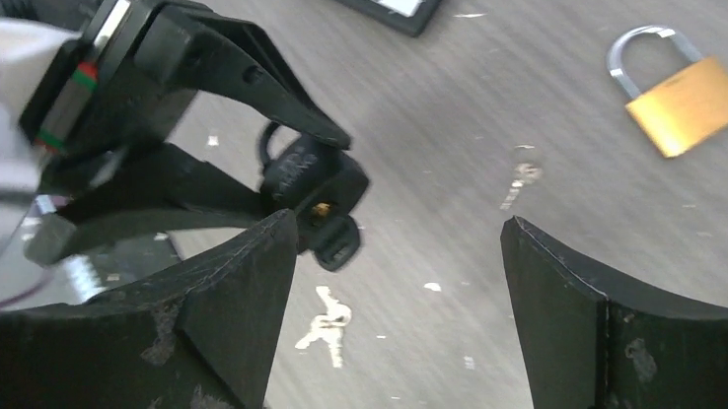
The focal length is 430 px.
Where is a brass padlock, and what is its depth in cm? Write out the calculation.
Position in the image: (699, 101)
Opposite edges: (631, 30), (713, 133)
Span in the image = √((713 - 631)² + (133 - 30)²) = 132 px
Actual span ≈ 10.0 cm
Depth = focal length × actual span / span in the image = 430 × 10.0 / 132 = 32.6 cm
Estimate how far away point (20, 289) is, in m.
0.500
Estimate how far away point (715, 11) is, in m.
0.323
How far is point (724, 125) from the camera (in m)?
0.295
